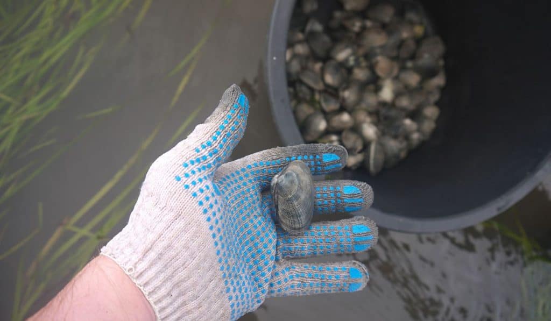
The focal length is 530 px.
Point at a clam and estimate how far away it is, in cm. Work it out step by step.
Pixel: (294, 197)
Endpoints: (293, 161), (295, 234)
Size in the image = sqrt((295 - 293)**2 + (234 - 161)**2) = 73 px
Real size ~ 5.0 cm
Distance = focal length * real size / size in the image = 530 * 5.0 / 73 = 36.3 cm
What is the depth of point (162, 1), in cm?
49.0
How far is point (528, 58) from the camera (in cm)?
42.5
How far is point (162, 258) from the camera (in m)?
0.33
